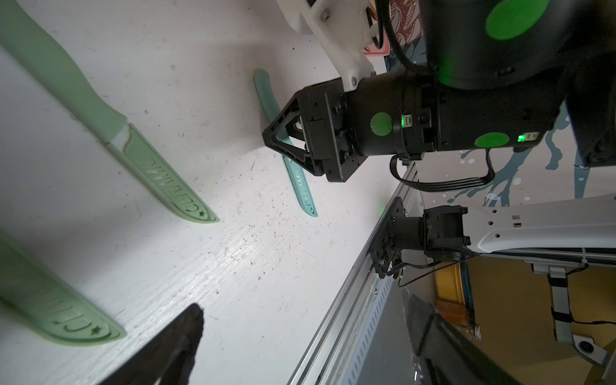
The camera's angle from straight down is 50 degrees.
